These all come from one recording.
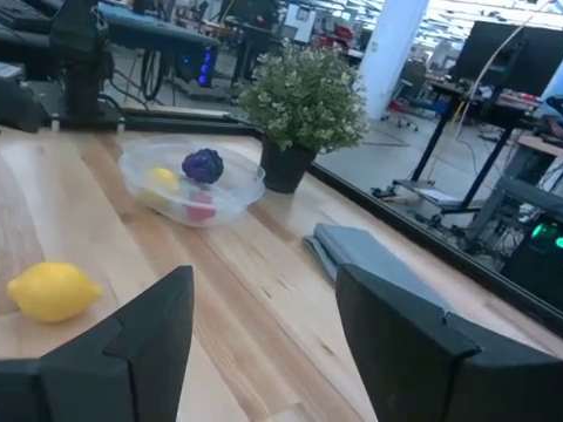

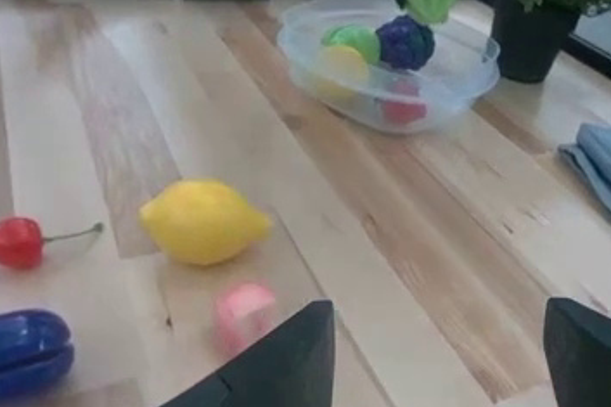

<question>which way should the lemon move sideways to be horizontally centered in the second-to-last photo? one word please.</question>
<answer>right</answer>
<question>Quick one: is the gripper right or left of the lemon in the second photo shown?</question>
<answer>right</answer>
